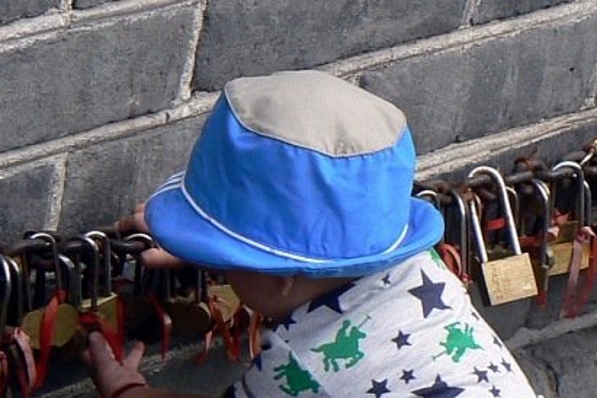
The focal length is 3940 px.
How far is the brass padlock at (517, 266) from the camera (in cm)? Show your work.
Edge pixels: (481, 165), (516, 302)
Physical size ≈ 23.9 cm
Size in pixels = √((516 - 481)² + (302 - 165)²) = 141 px
Depth = focal length · physical size / size in pixels = 3940 · 23.9 / 141 = 667.8 cm
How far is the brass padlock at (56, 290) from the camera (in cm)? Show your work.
Edge pixels: (50, 234), (50, 346)
Physical size ≈ 16.4 cm
Size in pixels = 346 - 234 = 112 px
Depth = focal length · physical size / size in pixels = 3940 · 16.4 / 112 = 576.9 cm
